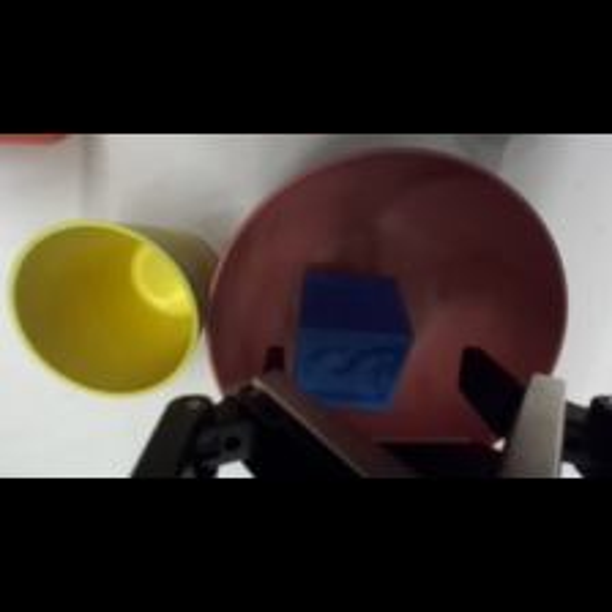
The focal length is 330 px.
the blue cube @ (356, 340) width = 5.1 centimeters.
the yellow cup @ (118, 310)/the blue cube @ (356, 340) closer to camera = The blue cube.
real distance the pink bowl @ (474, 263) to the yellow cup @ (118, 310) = 20.8 centimeters.
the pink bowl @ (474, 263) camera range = 19.0 centimeters.
